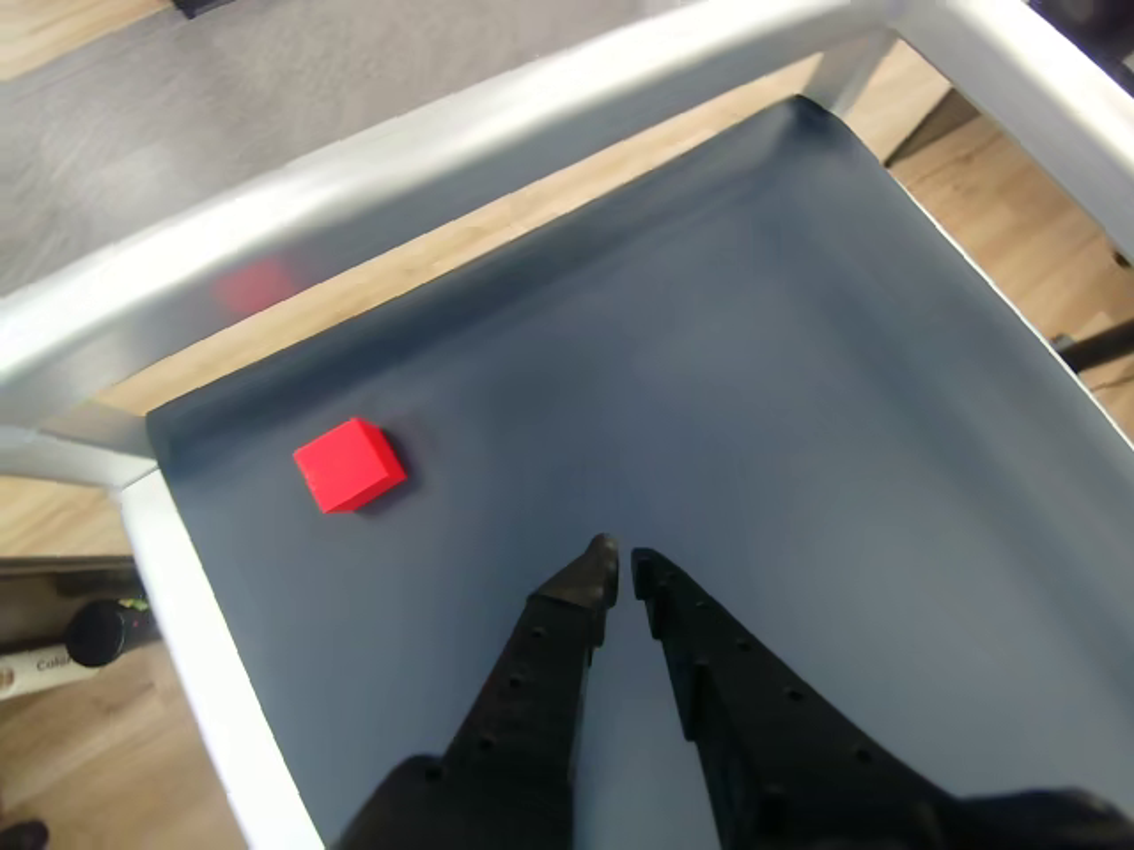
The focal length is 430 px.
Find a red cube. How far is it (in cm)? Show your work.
Location: (348, 464)
Edge pixels: (329, 430), (371, 502)
Size in pixels = sqrt((371 - 329)**2 + (502 - 430)**2) = 83 px
Actual size ~ 3.6 cm
Depth = focal length * actual size / size in pixels = 430 * 3.6 / 83 = 18.7 cm
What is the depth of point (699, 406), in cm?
23.4
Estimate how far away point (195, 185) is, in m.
1.249
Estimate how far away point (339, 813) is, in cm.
18.1
